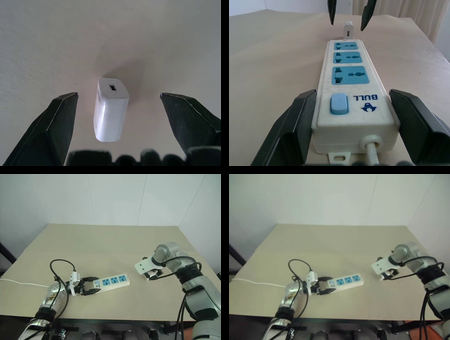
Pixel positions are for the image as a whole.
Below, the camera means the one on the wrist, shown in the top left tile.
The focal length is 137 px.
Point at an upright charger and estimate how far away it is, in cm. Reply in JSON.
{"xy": [110, 109], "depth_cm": 11.2}
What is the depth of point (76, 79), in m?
0.135
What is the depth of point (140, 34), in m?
0.131
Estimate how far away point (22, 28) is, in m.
0.105
